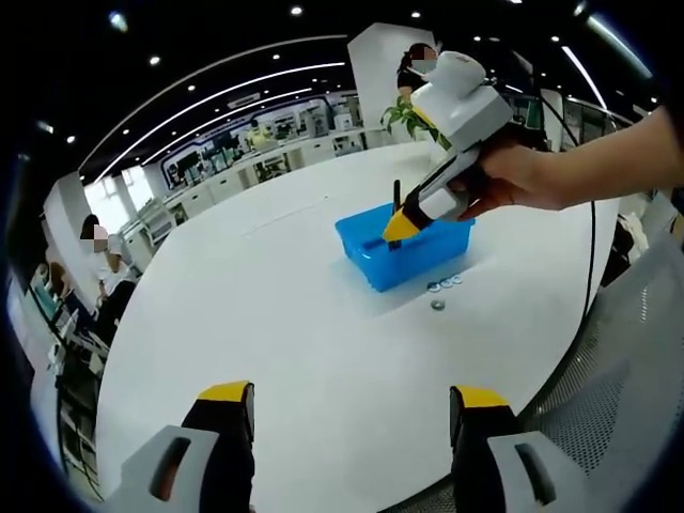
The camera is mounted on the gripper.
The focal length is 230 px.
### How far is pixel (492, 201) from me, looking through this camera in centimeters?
roughly 18.6 centimetres

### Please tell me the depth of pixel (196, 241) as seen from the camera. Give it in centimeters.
roughly 57.2 centimetres

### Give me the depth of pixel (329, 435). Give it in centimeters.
roughly 15.7 centimetres

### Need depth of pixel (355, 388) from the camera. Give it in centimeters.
roughly 18.9 centimetres

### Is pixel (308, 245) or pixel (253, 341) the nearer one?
pixel (253, 341)

